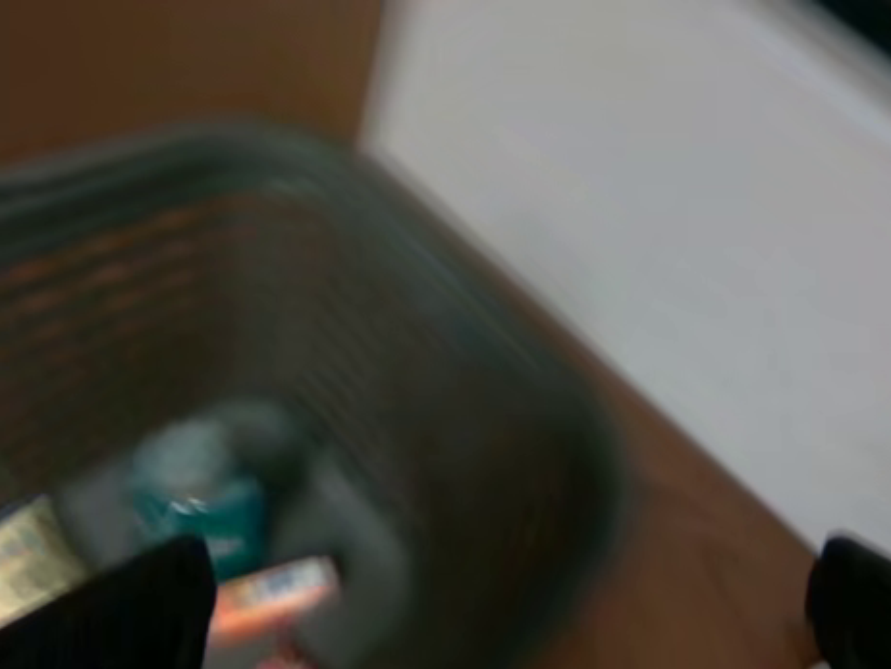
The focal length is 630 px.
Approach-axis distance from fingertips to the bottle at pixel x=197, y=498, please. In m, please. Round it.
Approx. 0.29 metres.
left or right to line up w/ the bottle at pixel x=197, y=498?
From what I can see, left.
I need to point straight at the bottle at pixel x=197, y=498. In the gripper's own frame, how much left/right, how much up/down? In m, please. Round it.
Go 0.23 metres left and 0.23 metres down.
